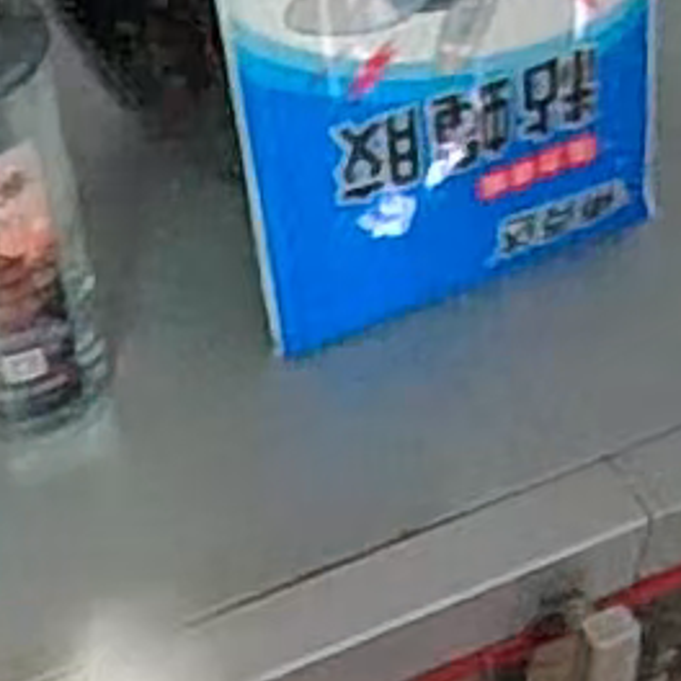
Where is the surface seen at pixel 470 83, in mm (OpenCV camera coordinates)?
(40, -79, 520)

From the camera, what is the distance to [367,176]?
52.2cm

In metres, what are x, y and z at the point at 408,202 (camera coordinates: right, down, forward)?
(0.022, -0.044, 0.533)

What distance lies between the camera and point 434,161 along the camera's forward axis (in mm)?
530

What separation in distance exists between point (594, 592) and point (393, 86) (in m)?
0.171

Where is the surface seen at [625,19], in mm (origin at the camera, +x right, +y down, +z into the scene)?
(90, -102, 537)

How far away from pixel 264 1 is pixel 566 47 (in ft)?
0.355

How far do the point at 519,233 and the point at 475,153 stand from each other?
0.042m

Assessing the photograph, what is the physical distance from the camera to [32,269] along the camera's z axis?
1.530 ft

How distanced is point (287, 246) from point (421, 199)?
46mm

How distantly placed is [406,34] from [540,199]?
0.087 meters

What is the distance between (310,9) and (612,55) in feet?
0.373

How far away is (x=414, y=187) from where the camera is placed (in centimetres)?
53.1

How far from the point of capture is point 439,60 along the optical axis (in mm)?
511

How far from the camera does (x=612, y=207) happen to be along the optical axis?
57.8 cm

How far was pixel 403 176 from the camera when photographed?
52.7 centimetres

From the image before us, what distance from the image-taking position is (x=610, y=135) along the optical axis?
55.7 cm

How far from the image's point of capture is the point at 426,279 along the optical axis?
562mm

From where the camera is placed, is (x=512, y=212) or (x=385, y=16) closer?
(x=385, y=16)
